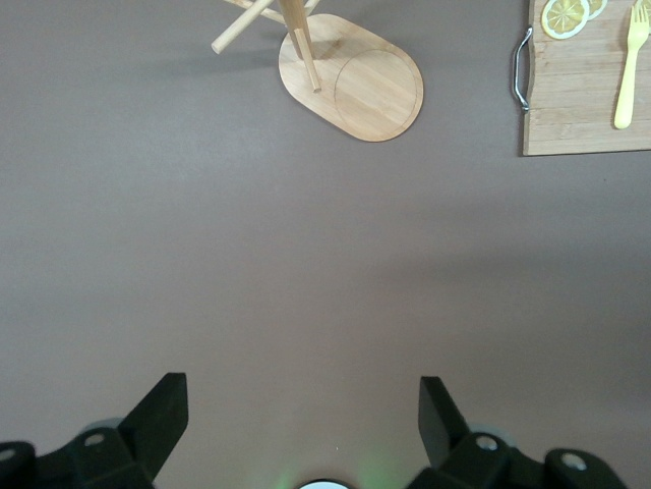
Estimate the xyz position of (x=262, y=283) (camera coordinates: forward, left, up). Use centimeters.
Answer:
(63.4, 10.6, -5.6)

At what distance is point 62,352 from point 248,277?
13.76 inches

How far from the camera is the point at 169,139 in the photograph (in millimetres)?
594

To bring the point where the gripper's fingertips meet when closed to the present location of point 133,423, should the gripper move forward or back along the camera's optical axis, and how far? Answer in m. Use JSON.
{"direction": "back", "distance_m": 0.048}

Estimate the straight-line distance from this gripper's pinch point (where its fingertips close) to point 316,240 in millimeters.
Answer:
462

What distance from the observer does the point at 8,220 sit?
621 mm

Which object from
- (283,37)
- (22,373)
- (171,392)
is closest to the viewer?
(171,392)

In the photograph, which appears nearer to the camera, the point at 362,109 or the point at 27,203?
the point at 362,109

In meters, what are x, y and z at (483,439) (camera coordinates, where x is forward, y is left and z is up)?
(0.106, -0.042, -0.052)

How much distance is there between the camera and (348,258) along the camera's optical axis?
2.050 ft

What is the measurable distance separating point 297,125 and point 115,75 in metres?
0.28

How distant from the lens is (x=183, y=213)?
615 mm

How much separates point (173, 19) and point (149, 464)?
617mm

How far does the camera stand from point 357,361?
0.66m

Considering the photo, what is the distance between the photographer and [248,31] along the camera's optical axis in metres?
0.56

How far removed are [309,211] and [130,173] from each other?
282mm

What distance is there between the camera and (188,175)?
604 mm

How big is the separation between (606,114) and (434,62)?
25.8 cm

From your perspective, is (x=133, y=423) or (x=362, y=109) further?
(x=362, y=109)

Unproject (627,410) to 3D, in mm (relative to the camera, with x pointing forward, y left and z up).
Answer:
(665, -507, -274)

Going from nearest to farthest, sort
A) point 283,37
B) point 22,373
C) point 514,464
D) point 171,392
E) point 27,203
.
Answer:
1. point 514,464
2. point 171,392
3. point 283,37
4. point 27,203
5. point 22,373

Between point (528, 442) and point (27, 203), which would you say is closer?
point (27, 203)

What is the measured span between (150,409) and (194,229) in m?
0.53

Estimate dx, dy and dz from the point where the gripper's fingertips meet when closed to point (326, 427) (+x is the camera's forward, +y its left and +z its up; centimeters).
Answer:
(51.6, -0.6, -24.6)

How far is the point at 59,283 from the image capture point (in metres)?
0.64

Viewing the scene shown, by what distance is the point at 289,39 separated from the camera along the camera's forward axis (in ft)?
1.84

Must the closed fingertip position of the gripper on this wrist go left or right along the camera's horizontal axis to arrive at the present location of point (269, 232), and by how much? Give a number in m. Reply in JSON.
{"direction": "left", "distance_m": 0.083}
